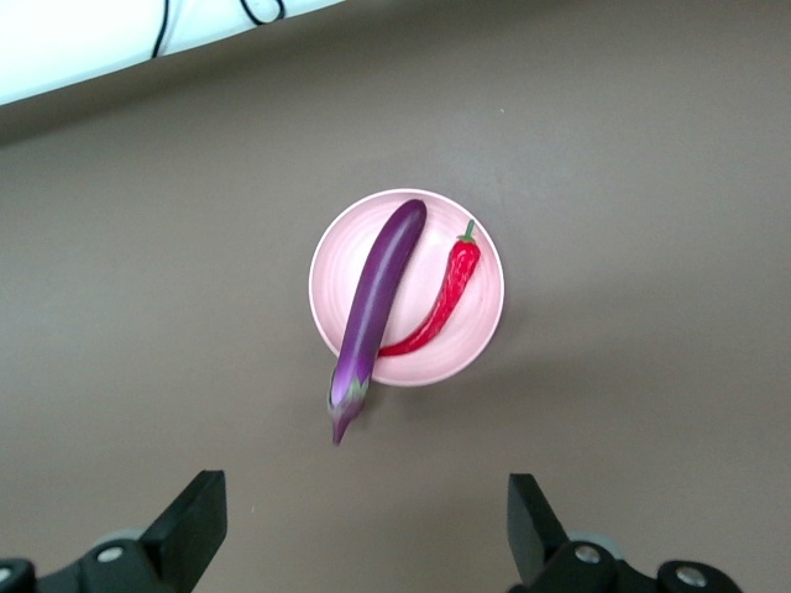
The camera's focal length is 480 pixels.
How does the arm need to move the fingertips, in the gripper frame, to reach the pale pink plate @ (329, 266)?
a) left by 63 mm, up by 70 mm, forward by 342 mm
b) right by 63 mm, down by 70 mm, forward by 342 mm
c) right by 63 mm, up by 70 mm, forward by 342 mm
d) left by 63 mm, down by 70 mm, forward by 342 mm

a

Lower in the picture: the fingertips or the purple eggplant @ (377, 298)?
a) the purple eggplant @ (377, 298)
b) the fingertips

b

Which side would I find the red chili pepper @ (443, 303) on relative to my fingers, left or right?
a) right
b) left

a

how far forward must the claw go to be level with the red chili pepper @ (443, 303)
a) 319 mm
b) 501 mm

a

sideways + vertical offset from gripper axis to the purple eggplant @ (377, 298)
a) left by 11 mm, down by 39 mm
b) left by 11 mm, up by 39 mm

b

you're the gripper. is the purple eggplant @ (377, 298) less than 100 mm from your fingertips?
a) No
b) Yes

a

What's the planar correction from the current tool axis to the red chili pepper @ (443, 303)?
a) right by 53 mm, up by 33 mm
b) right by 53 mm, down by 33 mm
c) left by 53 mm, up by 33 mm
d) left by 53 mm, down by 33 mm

a

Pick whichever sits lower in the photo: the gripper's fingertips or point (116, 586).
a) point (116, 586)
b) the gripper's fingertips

a

